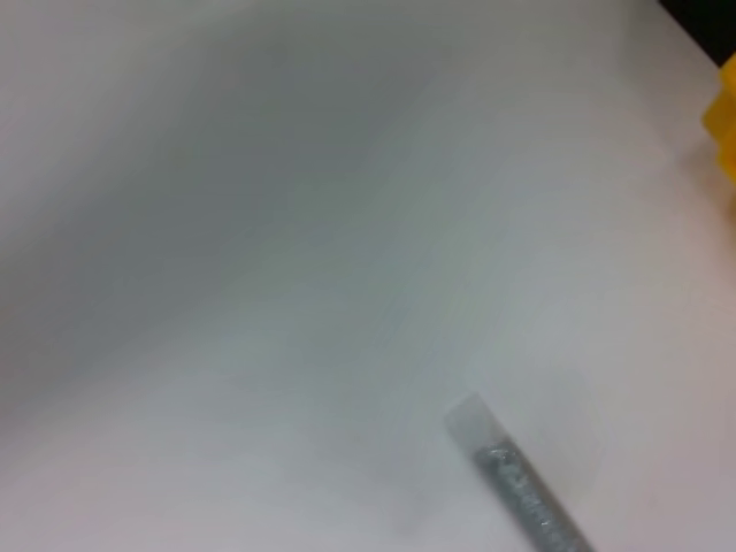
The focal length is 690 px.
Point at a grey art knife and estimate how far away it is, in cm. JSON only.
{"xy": [518, 489], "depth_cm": 23.1}
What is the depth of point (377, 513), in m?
0.236
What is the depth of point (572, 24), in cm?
28.9
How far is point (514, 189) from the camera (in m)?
0.269
